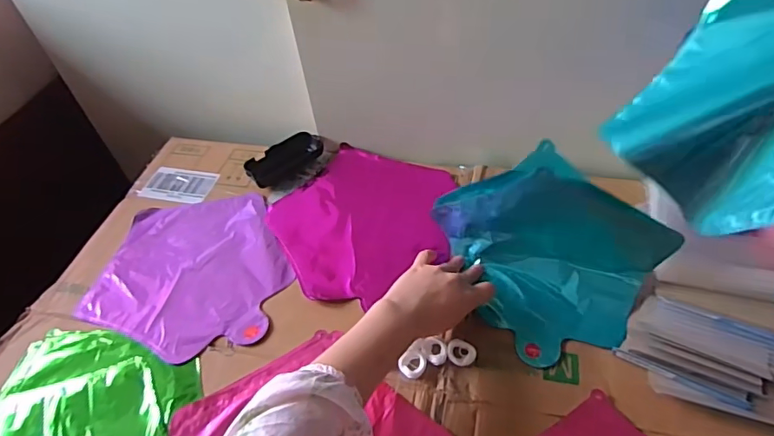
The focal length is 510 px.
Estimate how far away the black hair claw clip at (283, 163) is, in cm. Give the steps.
Endpoints: (252, 179), (320, 139)
Real size ≈ 11.1 cm
Size in the image = sqrt((320 - 252)^2 + (179 - 139)^2) = 79 px
Distance from the camera = focal length * real size / size in the image = 510 * 11.1 / 79 = 71.7 cm
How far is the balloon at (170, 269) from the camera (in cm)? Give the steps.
Endpoints: (97, 278), (295, 278)
Real size ≈ 23.5 cm
Size in the image = 295 - 97 = 198 px
Distance from the camera = focal length * real size / size in the image = 510 * 23.5 / 198 = 60.5 cm
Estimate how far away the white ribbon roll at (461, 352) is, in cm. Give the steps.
Endpoints: (446, 352), (476, 352)
Real size ≈ 3.0 cm
Size in the image = 476 - 446 = 30 px
Distance from the camera = focal length * real size / size in the image = 510 * 3.0 / 30 = 51.0 cm
